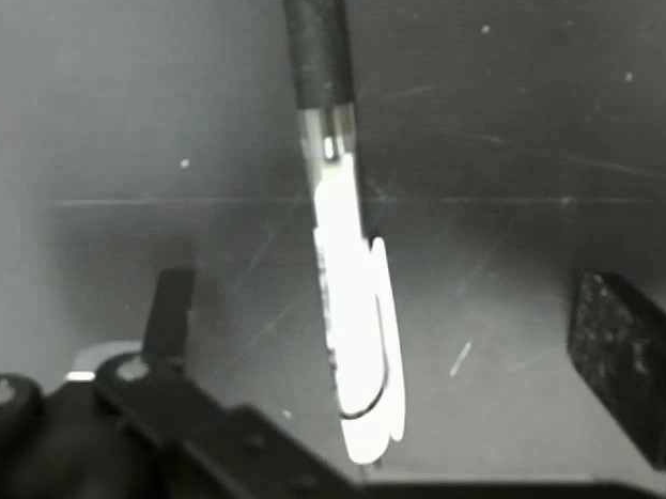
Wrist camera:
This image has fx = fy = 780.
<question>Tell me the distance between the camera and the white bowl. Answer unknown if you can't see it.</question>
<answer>unknown</answer>
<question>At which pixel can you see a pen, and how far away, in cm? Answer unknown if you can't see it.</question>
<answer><330, 134>, 15.7 centimeters</answer>
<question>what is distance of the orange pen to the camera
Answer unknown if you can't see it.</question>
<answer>unknown</answer>
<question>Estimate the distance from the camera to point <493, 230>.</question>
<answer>about 16.7 centimeters</answer>
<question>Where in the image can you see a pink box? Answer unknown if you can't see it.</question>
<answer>unknown</answer>
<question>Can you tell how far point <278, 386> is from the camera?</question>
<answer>about 17.7 centimeters</answer>
